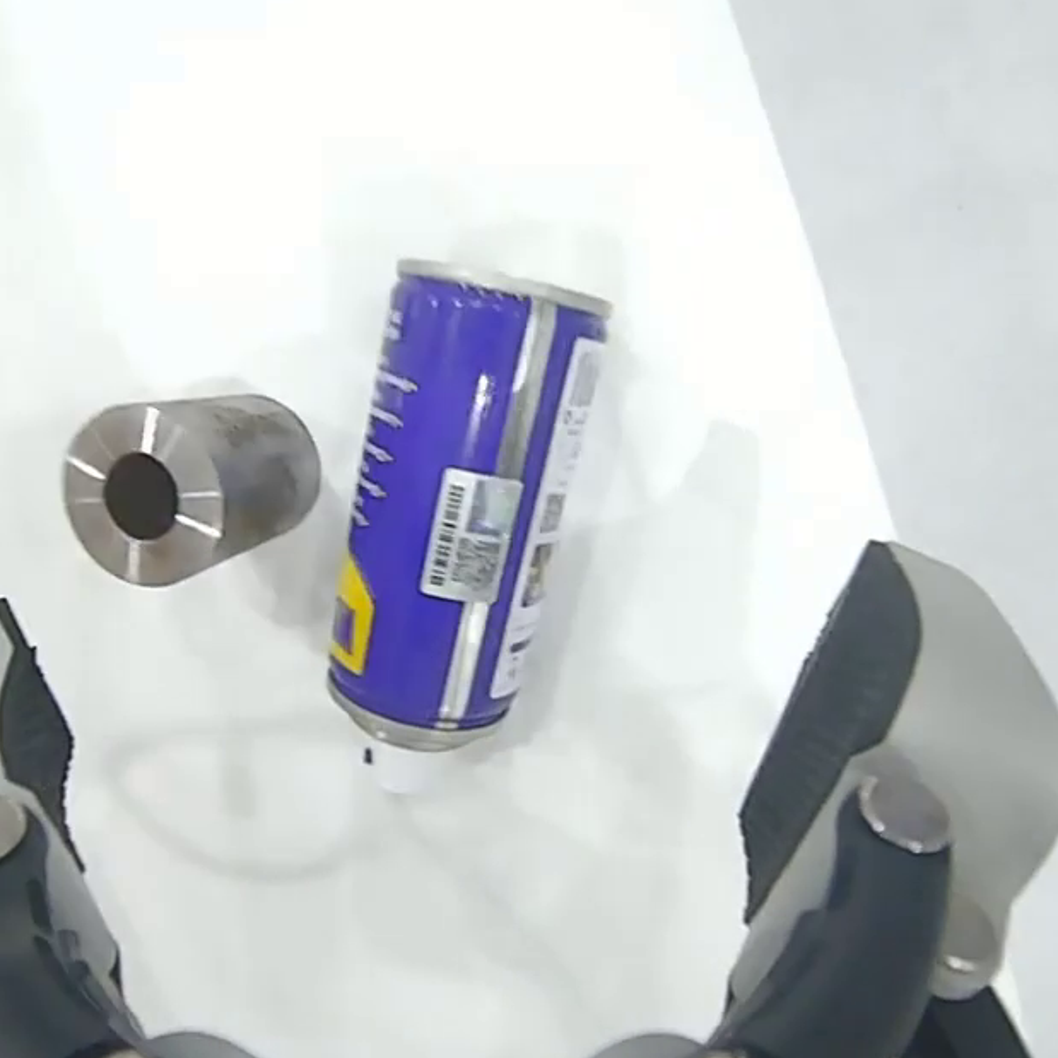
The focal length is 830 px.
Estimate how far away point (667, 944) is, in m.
0.22
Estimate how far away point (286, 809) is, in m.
0.24
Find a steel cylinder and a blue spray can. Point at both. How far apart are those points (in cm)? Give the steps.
Steel cylinder: at (192, 469), depth ~ 16.4 cm
Blue spray can: at (462, 506), depth ~ 15.9 cm
Difference in the image plane ~ 5.4 cm
Depth difference = 16.4 - 15.9 = 0.5 cm
Straight-line distance = sqrt(difference in the image plane**2 + depth difference**2) = sqrt(5.4**2 + 0.5**2) = 5.4 cm
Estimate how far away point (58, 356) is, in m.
0.23
